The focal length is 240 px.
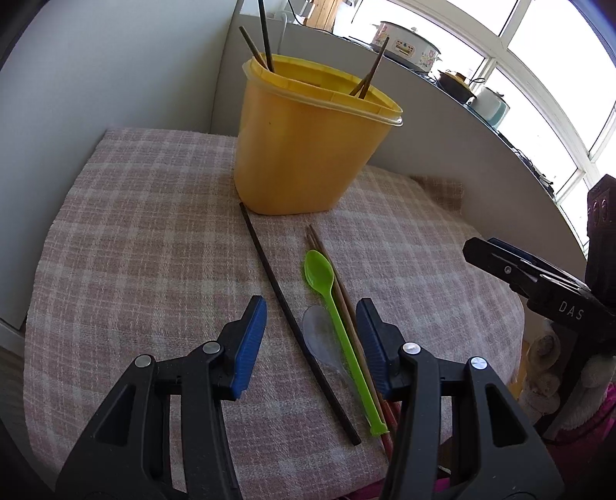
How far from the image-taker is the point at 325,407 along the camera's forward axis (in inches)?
5.80

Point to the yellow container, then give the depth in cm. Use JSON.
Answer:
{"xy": [304, 146], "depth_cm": 17.3}

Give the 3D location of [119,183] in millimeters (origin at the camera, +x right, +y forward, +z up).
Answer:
(-210, 195, 66)

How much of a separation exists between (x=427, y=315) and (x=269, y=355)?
17.8cm

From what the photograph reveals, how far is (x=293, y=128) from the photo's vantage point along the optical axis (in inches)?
6.12

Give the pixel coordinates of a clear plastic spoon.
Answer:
[320,339]

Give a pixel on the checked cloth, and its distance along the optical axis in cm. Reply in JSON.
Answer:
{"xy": [135, 239], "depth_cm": 17.2}

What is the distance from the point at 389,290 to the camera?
0.778ft

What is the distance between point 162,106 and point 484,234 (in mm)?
725

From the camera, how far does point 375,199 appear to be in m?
0.332

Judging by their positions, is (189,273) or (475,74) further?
(475,74)

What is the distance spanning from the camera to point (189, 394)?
0.052 meters

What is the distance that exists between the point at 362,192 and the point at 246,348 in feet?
0.954

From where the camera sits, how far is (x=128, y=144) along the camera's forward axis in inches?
8.99

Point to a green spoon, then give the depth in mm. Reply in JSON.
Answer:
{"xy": [335, 319], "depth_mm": 185}

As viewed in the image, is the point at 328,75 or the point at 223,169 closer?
the point at 328,75

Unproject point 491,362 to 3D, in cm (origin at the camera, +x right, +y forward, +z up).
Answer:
(24.6, 21.7, -16.2)

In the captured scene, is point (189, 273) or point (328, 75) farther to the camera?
point (328, 75)

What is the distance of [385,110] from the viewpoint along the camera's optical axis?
162 millimetres

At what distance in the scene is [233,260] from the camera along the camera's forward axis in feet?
0.649

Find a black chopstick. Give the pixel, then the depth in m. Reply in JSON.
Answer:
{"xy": [293, 323], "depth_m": 0.181}

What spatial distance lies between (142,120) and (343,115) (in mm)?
356
